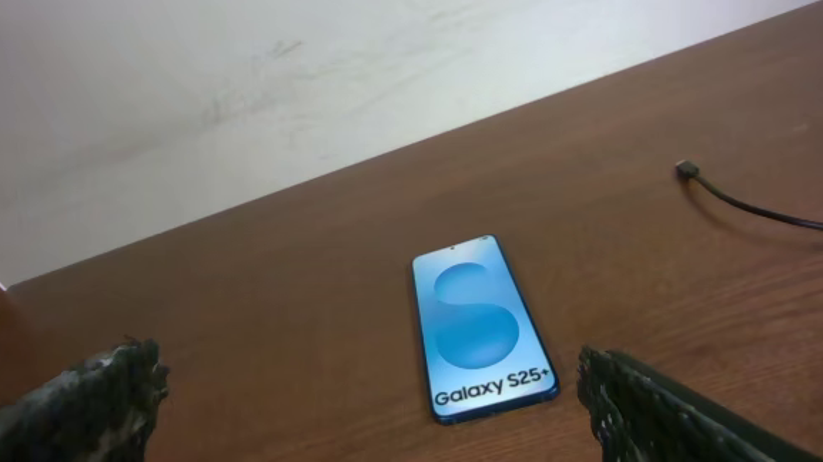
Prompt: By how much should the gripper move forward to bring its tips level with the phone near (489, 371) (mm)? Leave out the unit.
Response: 141

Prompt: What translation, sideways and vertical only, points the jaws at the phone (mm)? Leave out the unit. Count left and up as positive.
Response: [-67, -145]

